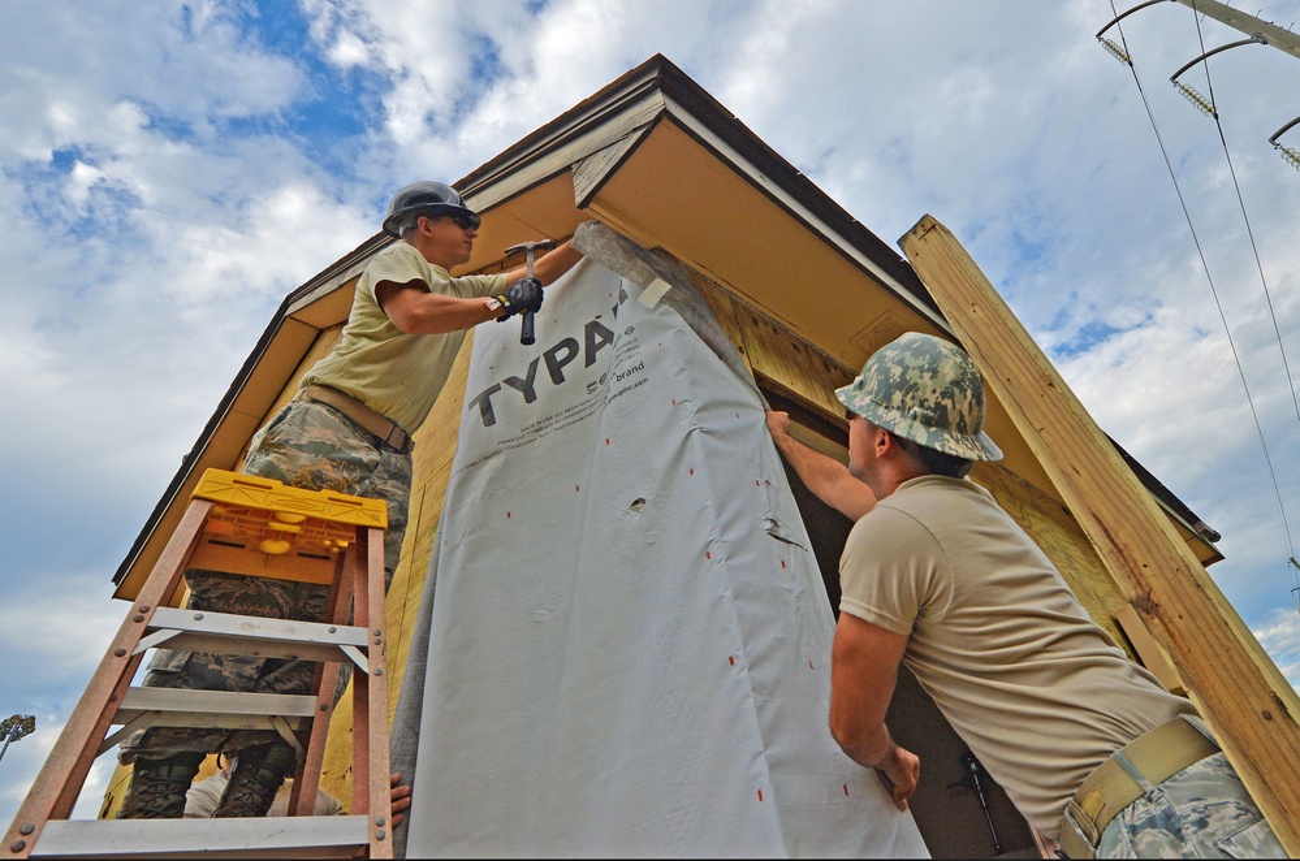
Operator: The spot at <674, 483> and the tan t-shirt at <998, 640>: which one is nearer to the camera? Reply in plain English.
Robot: The tan t-shirt at <998, 640> is nearer the lens.
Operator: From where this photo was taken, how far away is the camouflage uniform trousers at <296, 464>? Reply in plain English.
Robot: Somewhere near 2.06m.
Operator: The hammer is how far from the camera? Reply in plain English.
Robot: Roughly 2.33m from the viewpoint.
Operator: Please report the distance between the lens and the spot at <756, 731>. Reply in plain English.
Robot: 1.41m from the camera.
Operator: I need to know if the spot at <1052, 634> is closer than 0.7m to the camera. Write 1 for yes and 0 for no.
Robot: 0
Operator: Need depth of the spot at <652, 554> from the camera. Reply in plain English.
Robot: I'd say 1.76m.
